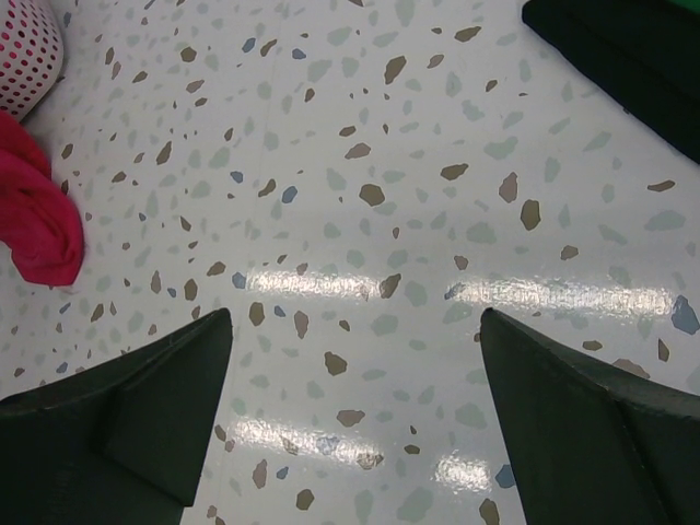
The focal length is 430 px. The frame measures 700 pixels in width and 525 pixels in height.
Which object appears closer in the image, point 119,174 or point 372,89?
point 372,89

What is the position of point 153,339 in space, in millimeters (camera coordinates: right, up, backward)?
(-179, -61, -372)

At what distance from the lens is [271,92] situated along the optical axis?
37.1cm

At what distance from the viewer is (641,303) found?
0.818 feet

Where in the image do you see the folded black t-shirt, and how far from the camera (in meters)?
(623, 55), 0.247 meters

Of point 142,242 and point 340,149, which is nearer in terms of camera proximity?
point 340,149

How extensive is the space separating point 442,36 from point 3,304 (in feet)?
1.660

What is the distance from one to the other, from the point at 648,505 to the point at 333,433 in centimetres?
25.6

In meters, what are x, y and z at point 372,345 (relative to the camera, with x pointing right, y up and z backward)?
(0.010, -0.053, -0.302)

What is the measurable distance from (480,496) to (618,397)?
0.733 feet

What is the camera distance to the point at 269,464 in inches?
12.40

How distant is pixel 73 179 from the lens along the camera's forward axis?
0.445 m

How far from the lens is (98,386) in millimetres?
81

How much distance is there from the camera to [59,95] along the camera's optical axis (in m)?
0.476

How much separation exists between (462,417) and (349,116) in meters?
0.237

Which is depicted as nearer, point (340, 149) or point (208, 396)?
point (208, 396)

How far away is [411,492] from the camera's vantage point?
0.277m

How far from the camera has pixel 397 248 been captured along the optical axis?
308 mm
